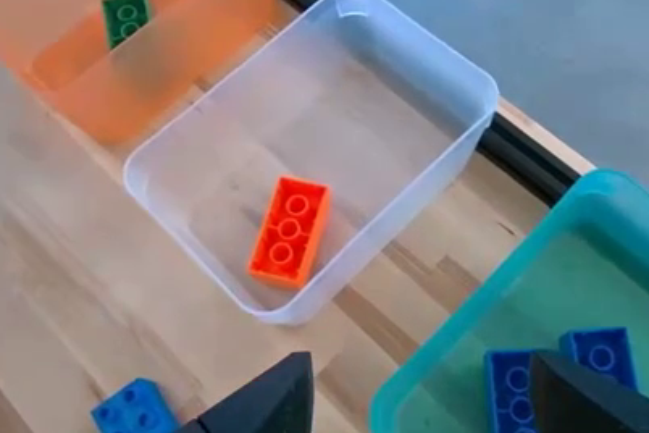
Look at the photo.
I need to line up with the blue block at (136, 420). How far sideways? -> 14.5 cm left.
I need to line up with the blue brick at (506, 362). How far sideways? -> 6.0 cm right.
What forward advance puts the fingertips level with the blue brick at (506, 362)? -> Around 15.9 cm.
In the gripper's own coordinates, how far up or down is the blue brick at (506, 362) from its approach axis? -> 8.8 cm down.
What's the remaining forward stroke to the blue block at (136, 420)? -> Around 14.6 cm.
